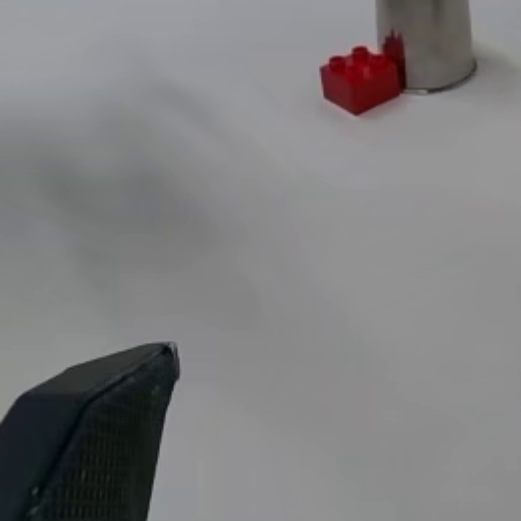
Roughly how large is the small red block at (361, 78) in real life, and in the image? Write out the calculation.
Actual span ~ 4.1 cm
Opposite edges: (324, 96), (394, 63)
Span in the image = sqrt((394 - 324)**2 + (96 - 63)**2) = 77 px
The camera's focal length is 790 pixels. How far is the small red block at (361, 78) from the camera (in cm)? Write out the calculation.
Distance = focal length * actual span / span in the image = 790 * 4.1 / 77 = 42.1 cm
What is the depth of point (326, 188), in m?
0.36
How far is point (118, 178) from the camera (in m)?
0.39
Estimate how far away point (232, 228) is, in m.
0.35
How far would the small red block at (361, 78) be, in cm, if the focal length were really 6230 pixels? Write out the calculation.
Distance = focal length * actual span / span in the image = 6230 * 4.1 / 77 = 331.7 cm
